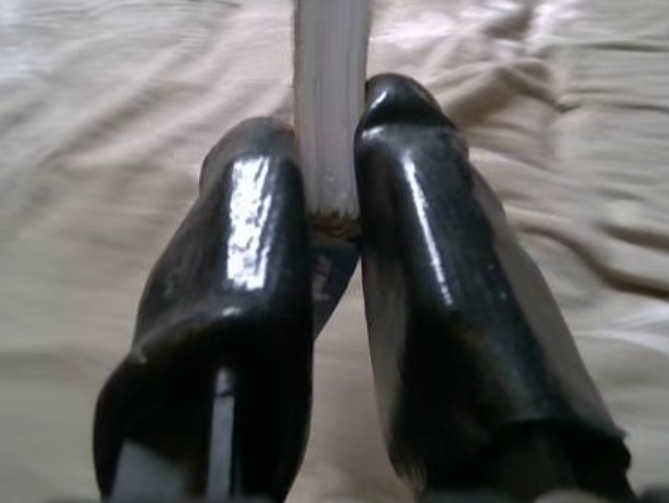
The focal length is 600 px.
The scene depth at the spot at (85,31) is 0.542 meters.
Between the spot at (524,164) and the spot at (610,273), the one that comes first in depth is the spot at (610,273).
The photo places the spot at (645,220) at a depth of 0.379 meters.
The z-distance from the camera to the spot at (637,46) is 0.496 meters.
